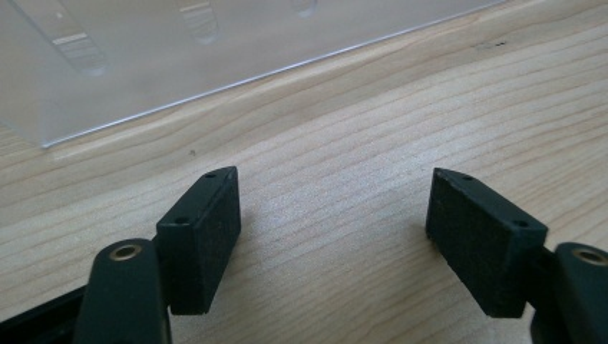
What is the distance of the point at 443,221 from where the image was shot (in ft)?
0.442

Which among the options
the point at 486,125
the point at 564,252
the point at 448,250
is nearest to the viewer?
the point at 564,252

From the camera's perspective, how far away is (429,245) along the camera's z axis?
16.3 cm

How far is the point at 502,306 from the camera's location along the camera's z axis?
0.288ft

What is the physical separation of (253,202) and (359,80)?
4.37 inches

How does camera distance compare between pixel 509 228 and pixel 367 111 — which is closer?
pixel 509 228

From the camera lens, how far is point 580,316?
0.198ft

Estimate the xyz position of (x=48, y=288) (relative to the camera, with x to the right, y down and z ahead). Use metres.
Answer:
(-0.121, 0.055, 0.146)

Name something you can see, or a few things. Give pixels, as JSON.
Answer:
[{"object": "clear plastic tray", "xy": [144, 65]}]

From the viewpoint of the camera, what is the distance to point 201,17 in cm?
15.9

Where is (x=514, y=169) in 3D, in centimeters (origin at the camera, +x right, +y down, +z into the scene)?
(12.6, -0.1, 18.6)

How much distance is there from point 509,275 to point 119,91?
0.648ft

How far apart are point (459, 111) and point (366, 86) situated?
6.3 cm

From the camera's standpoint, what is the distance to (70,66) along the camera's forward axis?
15.2 cm

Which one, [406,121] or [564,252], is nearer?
[564,252]

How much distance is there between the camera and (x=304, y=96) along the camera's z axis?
0.676 feet

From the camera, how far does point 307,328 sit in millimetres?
143
